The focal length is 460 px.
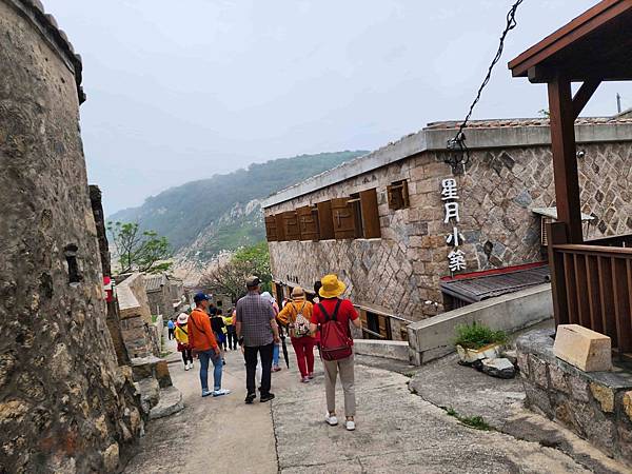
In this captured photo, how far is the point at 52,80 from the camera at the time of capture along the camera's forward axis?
4.00 m

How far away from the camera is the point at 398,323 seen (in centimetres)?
921

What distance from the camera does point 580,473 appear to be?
297 cm

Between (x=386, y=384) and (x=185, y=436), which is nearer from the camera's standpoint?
(x=185, y=436)

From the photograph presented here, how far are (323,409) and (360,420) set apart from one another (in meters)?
0.58

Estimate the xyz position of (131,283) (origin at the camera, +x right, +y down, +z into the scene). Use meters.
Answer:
(-5.58, 1.42, 13.82)

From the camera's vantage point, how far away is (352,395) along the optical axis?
4.04 meters

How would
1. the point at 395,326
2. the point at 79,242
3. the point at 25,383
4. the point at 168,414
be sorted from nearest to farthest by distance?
the point at 25,383, the point at 79,242, the point at 168,414, the point at 395,326

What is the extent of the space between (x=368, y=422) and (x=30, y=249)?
10.1 feet

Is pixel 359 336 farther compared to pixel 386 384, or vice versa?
pixel 359 336

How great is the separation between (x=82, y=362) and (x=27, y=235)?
1107mm

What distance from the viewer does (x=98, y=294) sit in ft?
14.8

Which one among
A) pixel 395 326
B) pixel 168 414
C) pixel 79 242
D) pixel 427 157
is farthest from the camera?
pixel 395 326

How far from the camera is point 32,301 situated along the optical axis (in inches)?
119

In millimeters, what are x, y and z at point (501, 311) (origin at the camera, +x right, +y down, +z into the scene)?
(2607, 1041, 6414)

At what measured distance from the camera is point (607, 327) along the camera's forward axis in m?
3.52

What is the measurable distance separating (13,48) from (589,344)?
15.0 feet

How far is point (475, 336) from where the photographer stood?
5.75 m

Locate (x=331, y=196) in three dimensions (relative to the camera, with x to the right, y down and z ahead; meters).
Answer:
(0.40, -1.06, 11.93)

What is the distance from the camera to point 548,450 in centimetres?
332

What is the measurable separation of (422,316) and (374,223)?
2.14m

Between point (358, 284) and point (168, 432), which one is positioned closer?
point (168, 432)

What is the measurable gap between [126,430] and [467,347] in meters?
3.92
